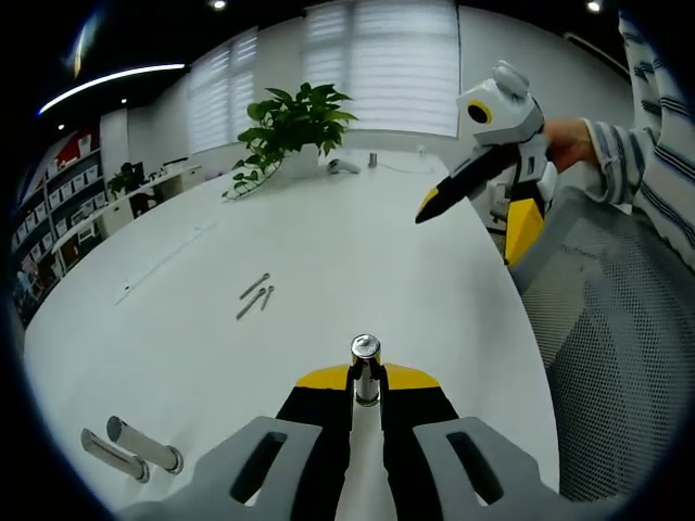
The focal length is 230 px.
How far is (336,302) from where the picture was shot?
243 millimetres

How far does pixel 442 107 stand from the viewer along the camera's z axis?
5.709 ft

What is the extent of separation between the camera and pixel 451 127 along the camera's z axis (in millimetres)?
1822

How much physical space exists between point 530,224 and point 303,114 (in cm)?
71.5

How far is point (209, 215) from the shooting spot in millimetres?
487

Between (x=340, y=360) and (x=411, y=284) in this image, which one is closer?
(x=340, y=360)

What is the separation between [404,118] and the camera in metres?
1.900

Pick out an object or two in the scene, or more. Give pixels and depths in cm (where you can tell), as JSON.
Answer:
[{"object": "striped sleeve", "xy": [652, 163]}, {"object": "short silver metal pin", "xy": [365, 348], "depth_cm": 10.3}]

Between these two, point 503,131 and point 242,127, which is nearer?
point 503,131

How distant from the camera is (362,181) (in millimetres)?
704

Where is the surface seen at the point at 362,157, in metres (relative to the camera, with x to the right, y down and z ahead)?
(-0.005, -0.629, 1.242)

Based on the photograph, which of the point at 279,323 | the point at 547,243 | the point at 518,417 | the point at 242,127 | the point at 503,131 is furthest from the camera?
the point at 242,127

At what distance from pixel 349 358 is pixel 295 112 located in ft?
2.441

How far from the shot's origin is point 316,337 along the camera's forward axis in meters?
0.202

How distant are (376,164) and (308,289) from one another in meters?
0.857

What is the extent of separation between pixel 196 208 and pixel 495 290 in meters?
0.761

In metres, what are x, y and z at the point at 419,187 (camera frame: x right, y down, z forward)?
(0.177, -0.245, 0.675)

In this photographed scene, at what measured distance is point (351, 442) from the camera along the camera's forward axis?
12.1 cm
